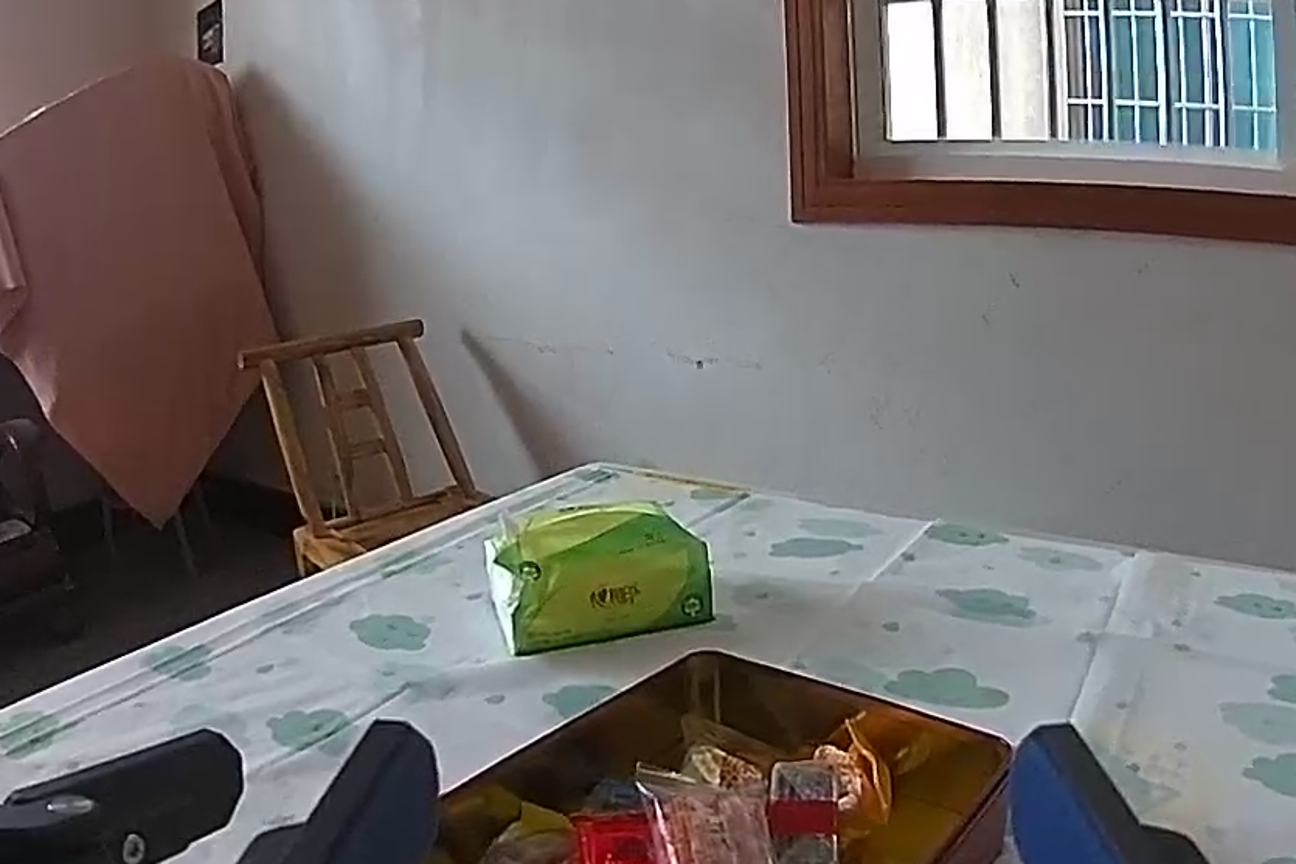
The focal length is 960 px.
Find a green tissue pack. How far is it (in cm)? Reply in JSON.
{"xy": [568, 574], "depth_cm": 58.8}
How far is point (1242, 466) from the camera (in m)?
1.206
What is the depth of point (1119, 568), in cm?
66.5
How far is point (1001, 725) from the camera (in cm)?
48.4
